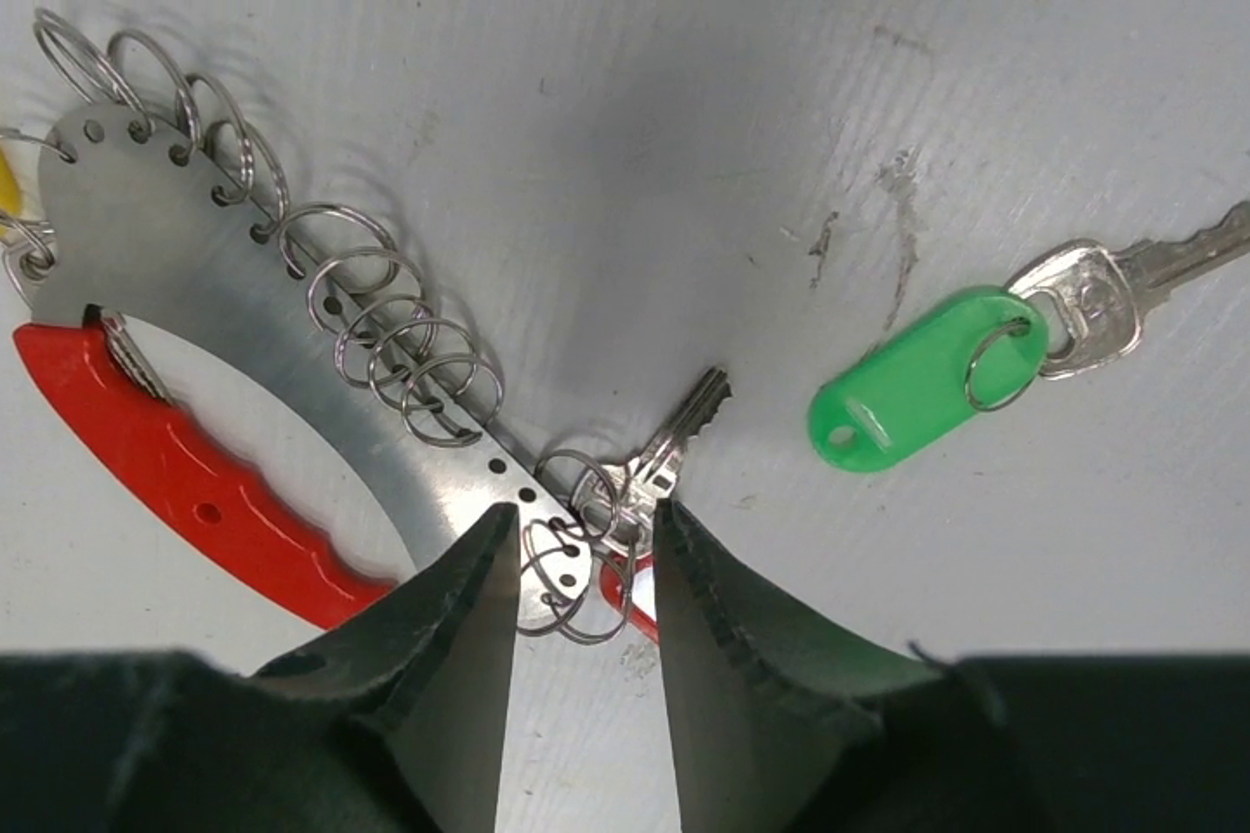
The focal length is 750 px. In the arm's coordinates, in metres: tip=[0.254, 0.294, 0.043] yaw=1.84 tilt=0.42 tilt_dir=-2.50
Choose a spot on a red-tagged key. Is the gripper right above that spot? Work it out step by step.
Red-tagged key: at (667, 448)
Where the gripper would land: (604, 447)
Gap right in the picture ≈ 0.015 m
Gap up in the picture ≈ 0.001 m
Picture right, in the arm's axes = (cos(yaw), sin(yaw)) = (cos(1.84), sin(1.84)) = (-0.266, 0.964)
Picture up, in the arm's axes = (-sin(yaw), cos(yaw)) = (-0.964, -0.266)
Move = gap right × picture right + gap up × picture up = 0.015 × (-0.266, 0.964) + 0.001 × (-0.964, -0.266) = (-0.005, 0.014) m
New position = tip + move = (0.254, 0.294) + (-0.005, 0.014) = (0.249, 0.308) m
Distance to move = √((-0.005)² + 0.014²) = 0.015 m
Lined up (within 0.02 m)? 0.015 < 0.02, so yes
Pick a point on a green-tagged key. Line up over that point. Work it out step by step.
Green-tagged key: at (924, 382)
Where the gripper would land: (604, 447)
Gap right in the picture ≈ 0.065 m
Gap up in the picture ≈ 0.021 m
Picture right, in the arm's axes = (cos(yaw), sin(yaw)) = (cos(1.84), sin(1.84)) = (-0.266, 0.964)
Picture up, in the arm's axes = (-sin(yaw), cos(yaw)) = (-0.964, -0.266)
Move = gap right × picture right + gap up × picture up = 0.065 × (-0.266, 0.964) + 0.021 × (-0.964, -0.266) = (-0.038, 0.057) m
New position = tip + move = (0.254, 0.294) + (-0.038, 0.057) = (0.216, 0.351) m
Distance to move = √((-0.038)² + 0.057²) = 0.069 m
Lined up before moving (within 0.02 m)? 0.069 ≥ 0.02, so no
